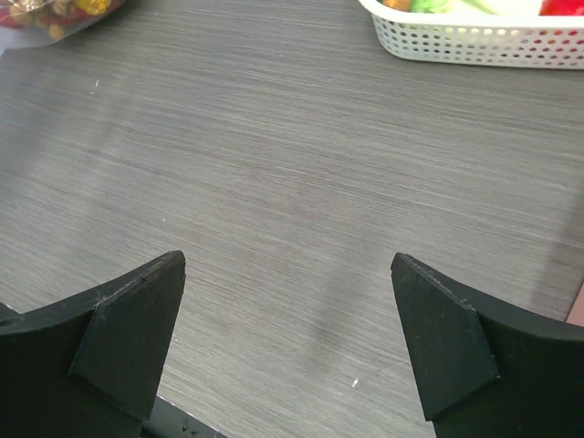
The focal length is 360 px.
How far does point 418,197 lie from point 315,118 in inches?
6.15

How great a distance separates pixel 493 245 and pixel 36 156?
614mm

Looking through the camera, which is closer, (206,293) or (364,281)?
(364,281)

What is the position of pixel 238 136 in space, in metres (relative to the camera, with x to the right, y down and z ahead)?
(-0.069, -0.104, 0.451)

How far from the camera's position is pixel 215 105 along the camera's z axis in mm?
476

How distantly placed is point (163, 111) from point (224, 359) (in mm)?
337

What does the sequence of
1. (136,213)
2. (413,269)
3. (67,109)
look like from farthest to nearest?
1. (67,109)
2. (136,213)
3. (413,269)

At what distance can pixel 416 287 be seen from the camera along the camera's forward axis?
121mm

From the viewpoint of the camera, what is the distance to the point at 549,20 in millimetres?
312

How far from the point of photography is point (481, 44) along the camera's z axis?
35.9 centimetres

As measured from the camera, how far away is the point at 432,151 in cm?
38.5

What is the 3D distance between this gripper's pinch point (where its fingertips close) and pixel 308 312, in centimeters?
22.7

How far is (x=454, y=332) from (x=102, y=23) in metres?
0.707

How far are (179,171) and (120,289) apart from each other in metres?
0.378

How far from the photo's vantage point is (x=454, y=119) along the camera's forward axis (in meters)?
0.391

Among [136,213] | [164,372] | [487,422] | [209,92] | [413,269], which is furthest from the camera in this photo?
[209,92]

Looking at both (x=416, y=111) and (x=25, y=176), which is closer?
(x=416, y=111)

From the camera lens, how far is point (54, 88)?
1.849 ft

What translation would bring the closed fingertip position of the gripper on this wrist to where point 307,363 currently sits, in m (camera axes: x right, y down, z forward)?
(0.017, 0.123, 0.197)

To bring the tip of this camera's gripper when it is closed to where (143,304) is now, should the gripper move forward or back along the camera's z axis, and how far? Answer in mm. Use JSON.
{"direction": "back", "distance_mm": 40}

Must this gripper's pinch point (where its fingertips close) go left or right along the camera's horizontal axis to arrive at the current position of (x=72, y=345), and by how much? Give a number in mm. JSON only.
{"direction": "left", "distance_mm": 44}

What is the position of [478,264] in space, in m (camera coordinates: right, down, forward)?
(0.177, 0.043, 0.339)

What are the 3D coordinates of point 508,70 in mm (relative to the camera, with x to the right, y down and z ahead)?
(240, -165, 394)

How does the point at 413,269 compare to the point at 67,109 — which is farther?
the point at 67,109

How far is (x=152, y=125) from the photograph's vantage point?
1.609 feet

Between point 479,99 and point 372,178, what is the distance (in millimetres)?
147

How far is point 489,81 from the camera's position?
1.296 feet
